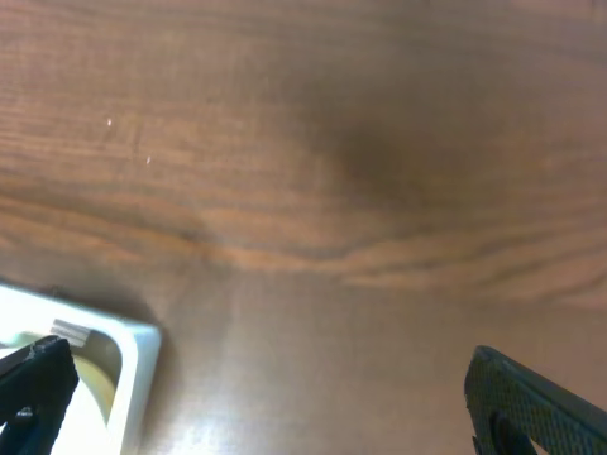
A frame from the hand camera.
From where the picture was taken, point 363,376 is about thirty centimetres away.
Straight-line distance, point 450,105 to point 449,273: thirteen centimetres.
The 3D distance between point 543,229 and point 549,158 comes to six centimetres.
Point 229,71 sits thirty-two centimetres from the camera.
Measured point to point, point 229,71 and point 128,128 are nine centimetres apart.
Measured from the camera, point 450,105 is thirty-three centimetres away.
